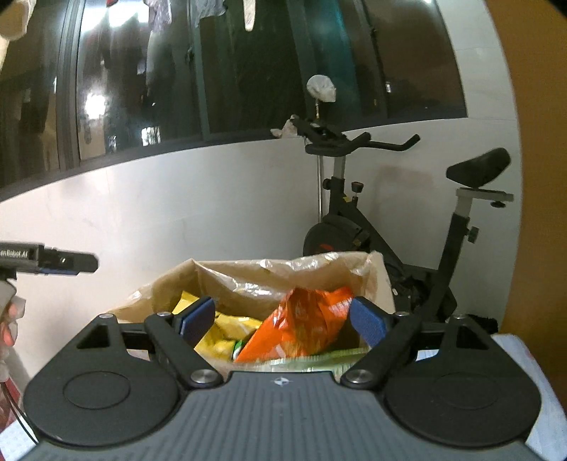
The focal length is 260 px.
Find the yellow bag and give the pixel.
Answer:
(227, 330)

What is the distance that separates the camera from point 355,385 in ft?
0.175

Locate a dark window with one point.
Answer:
[213,71]

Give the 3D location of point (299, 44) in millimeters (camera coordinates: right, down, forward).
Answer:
(116, -1345, 1514)

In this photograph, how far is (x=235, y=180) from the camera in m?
1.286

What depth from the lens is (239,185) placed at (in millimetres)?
1297

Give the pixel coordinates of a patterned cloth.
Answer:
(544, 395)

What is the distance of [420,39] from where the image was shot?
2.945ft

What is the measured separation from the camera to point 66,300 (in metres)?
0.851

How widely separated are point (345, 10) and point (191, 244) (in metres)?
1.742

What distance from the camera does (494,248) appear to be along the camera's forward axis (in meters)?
0.825

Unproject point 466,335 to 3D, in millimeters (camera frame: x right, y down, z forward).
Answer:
(63, 34, 70)

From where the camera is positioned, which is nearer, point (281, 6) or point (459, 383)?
point (459, 383)

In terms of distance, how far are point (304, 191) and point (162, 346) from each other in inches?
58.89

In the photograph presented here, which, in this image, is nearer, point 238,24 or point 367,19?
point 367,19

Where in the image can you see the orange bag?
(305, 326)

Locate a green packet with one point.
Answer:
[312,360]

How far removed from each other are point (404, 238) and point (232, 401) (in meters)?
1.345

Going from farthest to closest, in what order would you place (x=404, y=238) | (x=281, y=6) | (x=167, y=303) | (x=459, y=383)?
(x=281, y=6)
(x=404, y=238)
(x=167, y=303)
(x=459, y=383)

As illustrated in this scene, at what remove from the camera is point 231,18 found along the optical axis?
1.272 meters

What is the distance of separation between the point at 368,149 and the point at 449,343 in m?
1.368

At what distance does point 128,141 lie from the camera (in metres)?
1.103
